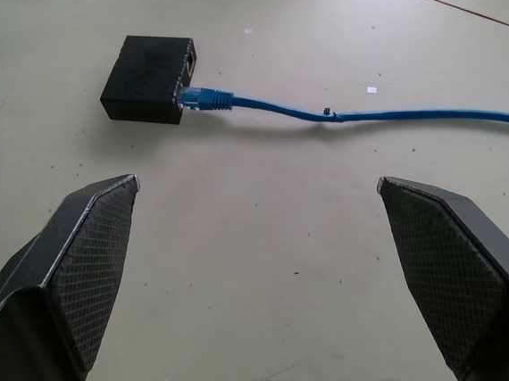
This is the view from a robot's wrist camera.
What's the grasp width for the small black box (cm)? Approx. 4.8cm
